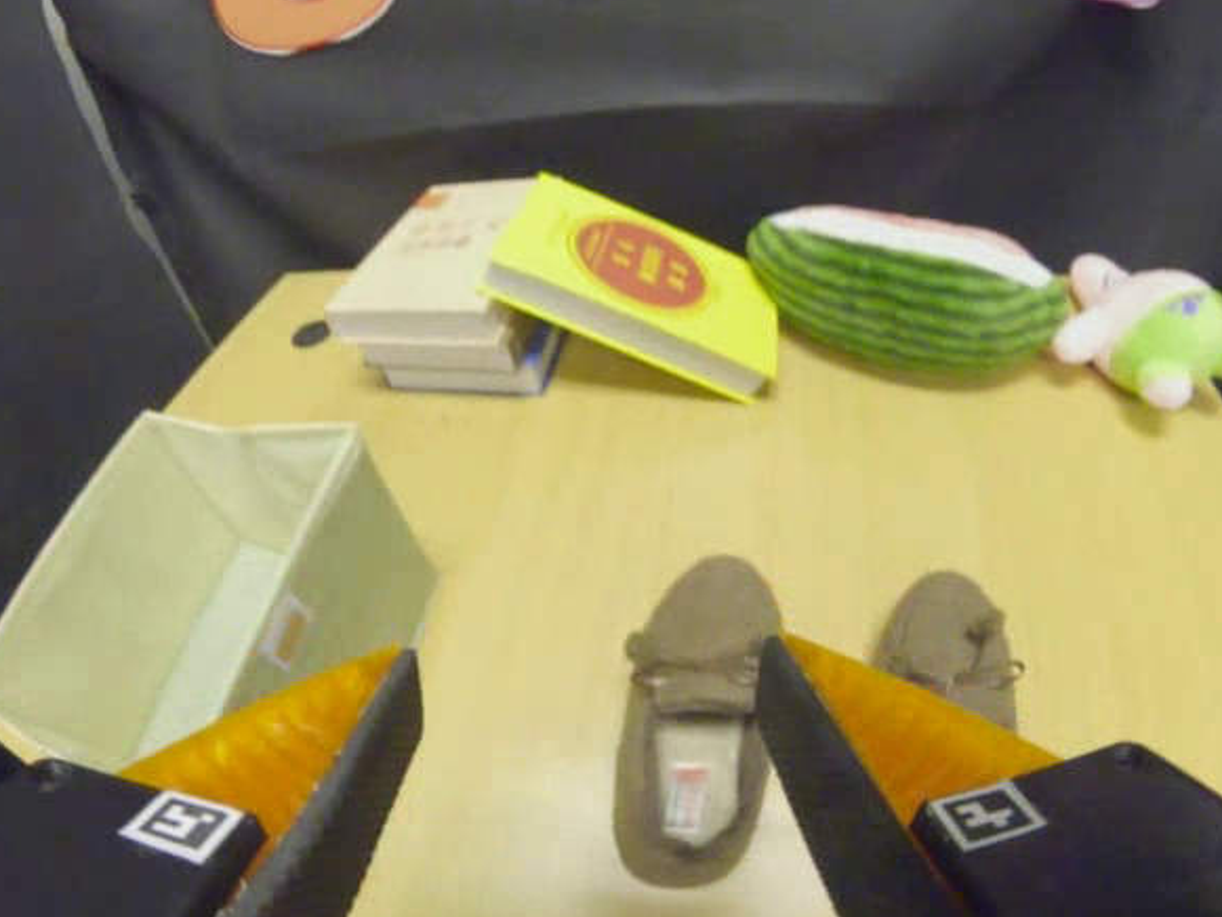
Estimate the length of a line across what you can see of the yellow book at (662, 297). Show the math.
Actual size ≈ 27.1 cm
Endpoints: (504, 228), (774, 346)
Size in pixels = √((774 - 504)² + (346 - 228)²) = 295 px
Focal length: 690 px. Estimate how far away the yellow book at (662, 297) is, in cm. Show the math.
Distance from the camera = focal length × actual size / size in pixels = 690 × 27.1 / 295 = 63.4 cm
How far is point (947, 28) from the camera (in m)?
0.589
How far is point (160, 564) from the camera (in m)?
0.446
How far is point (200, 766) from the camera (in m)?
0.084
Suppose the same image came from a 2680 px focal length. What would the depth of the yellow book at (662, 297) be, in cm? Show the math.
Distance from the camera = focal length × actual size / size in pixels = 2680 × 27.1 / 295 = 246.2 cm
